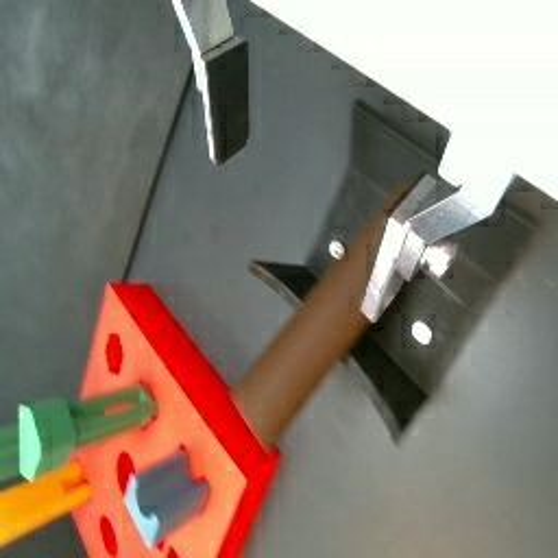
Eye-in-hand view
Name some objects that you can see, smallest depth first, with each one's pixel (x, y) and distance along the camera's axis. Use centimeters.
- brown wooden cylinder: [330, 321]; 19.2 cm
- black metal bracket: [402, 373]; 22.9 cm
- green plastic peg: [51, 430]; 25.4 cm
- red block with holes: [138, 338]; 34.3 cm
- orange plastic peg: [27, 506]; 35.5 cm

